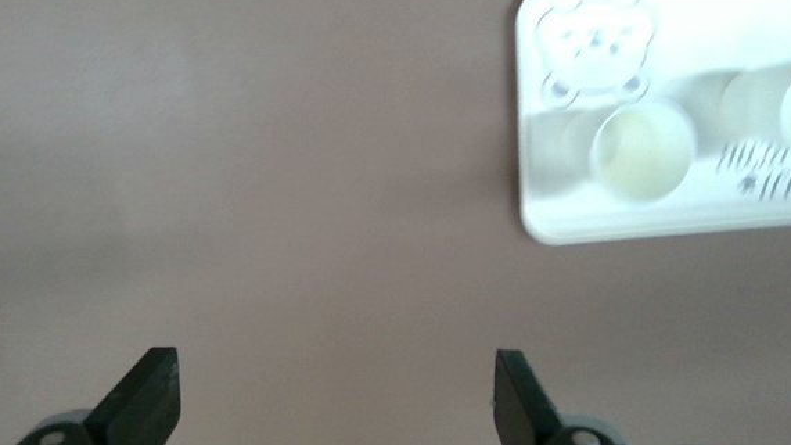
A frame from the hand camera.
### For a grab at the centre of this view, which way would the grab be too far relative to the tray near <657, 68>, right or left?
Left.

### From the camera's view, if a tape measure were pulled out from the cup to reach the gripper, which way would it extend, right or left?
Left.

